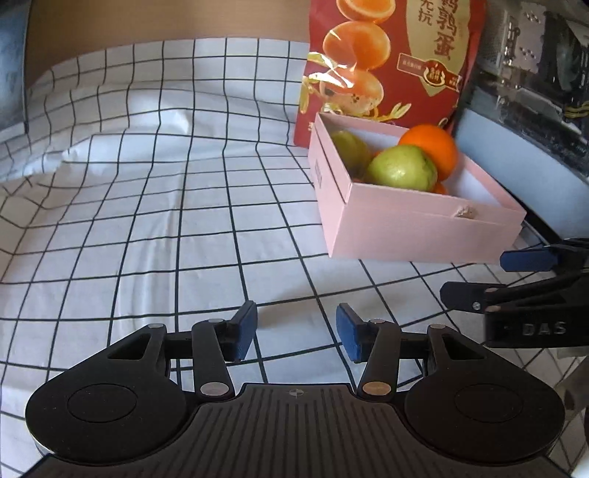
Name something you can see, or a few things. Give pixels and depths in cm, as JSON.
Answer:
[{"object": "pink box", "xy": [412, 220], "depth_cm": 19.7}, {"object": "white checked cloth", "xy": [165, 220], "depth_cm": 23.0}, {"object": "tall red snack bag", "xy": [387, 55], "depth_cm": 28.3}]

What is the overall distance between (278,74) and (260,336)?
1.221 feet

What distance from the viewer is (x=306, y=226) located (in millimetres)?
246

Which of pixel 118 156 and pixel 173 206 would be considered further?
pixel 118 156

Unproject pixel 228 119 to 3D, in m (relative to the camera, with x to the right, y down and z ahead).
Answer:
(-0.089, -0.164, 0.336)

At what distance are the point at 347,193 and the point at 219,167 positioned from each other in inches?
7.73

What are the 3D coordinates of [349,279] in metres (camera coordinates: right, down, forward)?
(0.041, 0.028, 0.203)

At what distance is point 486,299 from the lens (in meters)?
0.12

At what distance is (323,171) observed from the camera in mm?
254

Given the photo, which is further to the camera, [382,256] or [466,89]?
[466,89]

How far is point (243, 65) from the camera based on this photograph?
13.43 inches

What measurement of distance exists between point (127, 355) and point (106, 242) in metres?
0.17

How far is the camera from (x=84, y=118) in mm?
272

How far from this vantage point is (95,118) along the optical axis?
0.911 ft

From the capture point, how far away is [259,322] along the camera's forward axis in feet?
0.55

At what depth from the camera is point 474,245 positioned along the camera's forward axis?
0.22 m

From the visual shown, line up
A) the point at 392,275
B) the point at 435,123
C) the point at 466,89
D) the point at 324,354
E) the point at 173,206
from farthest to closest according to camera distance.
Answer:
1. the point at 466,89
2. the point at 435,123
3. the point at 173,206
4. the point at 392,275
5. the point at 324,354

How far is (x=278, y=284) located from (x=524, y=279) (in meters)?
0.27
